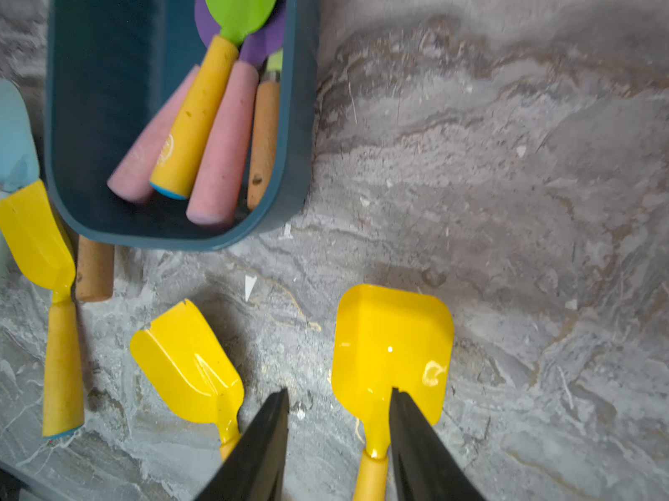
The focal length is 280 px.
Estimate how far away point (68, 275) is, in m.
0.256
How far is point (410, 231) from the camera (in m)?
0.183
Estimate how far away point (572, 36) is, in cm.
15.8
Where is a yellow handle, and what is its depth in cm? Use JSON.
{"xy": [63, 392], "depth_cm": 23.5}
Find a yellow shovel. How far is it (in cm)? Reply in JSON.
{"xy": [32, 230], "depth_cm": 25.1}
